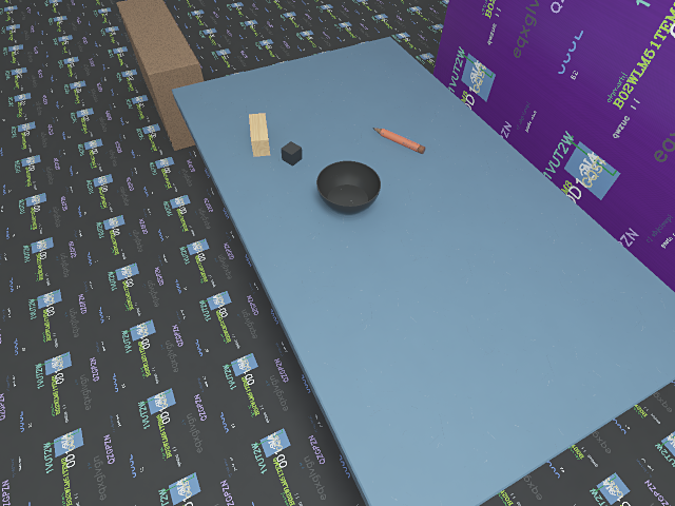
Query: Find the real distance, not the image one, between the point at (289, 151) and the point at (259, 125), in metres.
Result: 0.079
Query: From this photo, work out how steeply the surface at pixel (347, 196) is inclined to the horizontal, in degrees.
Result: 0
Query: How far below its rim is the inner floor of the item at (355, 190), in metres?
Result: 0.037
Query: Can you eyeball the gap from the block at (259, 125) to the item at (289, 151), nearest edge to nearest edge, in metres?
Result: 0.025
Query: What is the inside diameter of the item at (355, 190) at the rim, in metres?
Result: 0.098
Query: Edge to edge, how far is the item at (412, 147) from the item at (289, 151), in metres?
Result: 0.152
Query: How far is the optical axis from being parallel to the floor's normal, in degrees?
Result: 37
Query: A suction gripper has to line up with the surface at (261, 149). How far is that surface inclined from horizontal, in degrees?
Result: 90
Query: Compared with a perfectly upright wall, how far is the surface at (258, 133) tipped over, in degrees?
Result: 90
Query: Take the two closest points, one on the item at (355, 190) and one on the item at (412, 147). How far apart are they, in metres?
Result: 0.128
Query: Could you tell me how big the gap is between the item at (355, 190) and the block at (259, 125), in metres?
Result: 0.127
